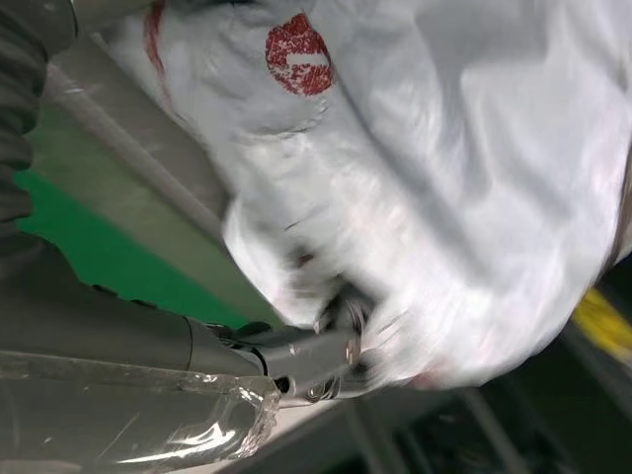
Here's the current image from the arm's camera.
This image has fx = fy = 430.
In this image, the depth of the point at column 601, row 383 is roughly 282 mm.
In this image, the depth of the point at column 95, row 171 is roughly 311 mm.
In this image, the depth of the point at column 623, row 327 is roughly 292 mm.
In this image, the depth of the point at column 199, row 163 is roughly 298 mm.
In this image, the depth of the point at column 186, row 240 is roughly 386 mm.
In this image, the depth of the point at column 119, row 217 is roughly 345 mm.
